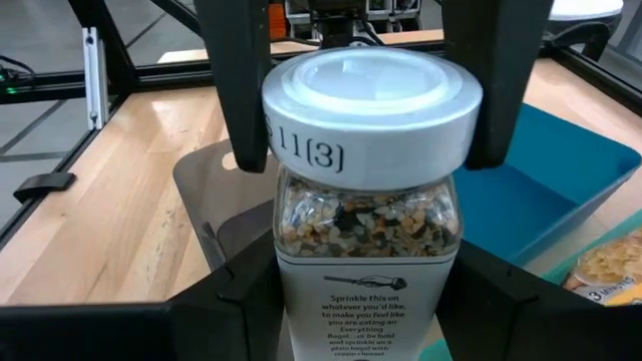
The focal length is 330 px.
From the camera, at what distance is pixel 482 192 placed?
326mm

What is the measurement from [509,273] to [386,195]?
34mm

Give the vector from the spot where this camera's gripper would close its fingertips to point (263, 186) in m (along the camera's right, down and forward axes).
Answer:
(-0.069, -0.015, 0.212)

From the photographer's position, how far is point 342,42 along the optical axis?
52.6 cm

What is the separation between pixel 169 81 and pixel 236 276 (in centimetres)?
55.7

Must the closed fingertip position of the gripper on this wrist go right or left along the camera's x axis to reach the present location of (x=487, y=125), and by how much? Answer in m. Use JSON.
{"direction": "right", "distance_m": 0.023}

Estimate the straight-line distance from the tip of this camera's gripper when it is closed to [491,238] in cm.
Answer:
22.4

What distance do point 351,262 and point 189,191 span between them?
22.7 cm

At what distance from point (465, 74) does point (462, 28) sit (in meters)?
0.011

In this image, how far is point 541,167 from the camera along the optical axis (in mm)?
322

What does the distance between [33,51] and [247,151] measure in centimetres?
394.9

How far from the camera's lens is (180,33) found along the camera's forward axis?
3.105 metres

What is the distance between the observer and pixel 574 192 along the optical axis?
11.85 inches

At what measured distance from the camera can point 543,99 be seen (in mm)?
445

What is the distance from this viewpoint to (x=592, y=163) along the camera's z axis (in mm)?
280

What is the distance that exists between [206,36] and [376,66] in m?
0.036

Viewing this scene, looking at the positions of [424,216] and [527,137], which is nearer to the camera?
[424,216]

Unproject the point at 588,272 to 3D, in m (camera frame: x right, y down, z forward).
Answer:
(0.132, 0.045, 0.160)

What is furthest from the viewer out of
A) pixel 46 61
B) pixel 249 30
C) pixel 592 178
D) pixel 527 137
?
pixel 46 61

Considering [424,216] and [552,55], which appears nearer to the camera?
[424,216]

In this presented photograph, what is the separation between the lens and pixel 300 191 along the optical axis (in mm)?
69

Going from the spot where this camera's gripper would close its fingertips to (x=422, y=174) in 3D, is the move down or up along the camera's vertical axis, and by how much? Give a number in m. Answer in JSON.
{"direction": "up", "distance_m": 0.020}

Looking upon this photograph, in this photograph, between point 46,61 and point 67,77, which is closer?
point 67,77

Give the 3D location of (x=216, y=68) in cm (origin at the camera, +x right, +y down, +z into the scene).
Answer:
(-2.1, -2.3, 6.5)

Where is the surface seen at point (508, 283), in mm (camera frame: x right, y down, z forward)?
(38, 21, 65)

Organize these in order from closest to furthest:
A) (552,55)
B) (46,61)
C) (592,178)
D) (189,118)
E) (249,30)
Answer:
(249,30) < (592,178) < (189,118) < (552,55) < (46,61)

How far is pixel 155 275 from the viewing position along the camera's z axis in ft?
0.905
